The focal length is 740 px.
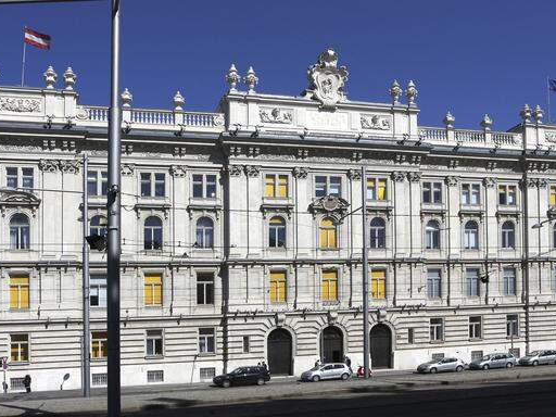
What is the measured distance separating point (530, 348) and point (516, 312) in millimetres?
3223

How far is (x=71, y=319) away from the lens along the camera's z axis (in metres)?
49.7

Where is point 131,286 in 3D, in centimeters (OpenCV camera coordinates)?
(-1011, 537, 5151)

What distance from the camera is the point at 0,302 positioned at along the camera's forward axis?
4855 centimetres

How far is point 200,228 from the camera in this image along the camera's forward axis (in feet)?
176

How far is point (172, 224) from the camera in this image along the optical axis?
52.7 metres

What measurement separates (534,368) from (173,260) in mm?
25247

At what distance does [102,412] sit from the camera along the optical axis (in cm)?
2884

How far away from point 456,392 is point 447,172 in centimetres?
3068

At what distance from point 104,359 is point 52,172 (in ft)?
43.4

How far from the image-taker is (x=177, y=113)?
5363cm

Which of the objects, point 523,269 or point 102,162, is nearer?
point 102,162

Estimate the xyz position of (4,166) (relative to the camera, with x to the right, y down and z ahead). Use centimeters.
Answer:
(-1821, -279, 4967)

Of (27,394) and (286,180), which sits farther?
(286,180)

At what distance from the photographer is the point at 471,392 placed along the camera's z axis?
3181cm

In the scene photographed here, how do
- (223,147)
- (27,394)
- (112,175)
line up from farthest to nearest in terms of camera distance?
1. (223,147)
2. (27,394)
3. (112,175)

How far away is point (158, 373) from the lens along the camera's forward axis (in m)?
51.5

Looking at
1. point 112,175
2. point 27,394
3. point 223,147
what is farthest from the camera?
point 223,147

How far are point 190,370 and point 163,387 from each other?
154 inches

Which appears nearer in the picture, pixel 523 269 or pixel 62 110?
pixel 62 110

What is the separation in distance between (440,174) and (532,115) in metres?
11.7

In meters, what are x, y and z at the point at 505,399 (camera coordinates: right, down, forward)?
(8.90, 7.45, 29.06)

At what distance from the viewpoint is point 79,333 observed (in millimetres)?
49965
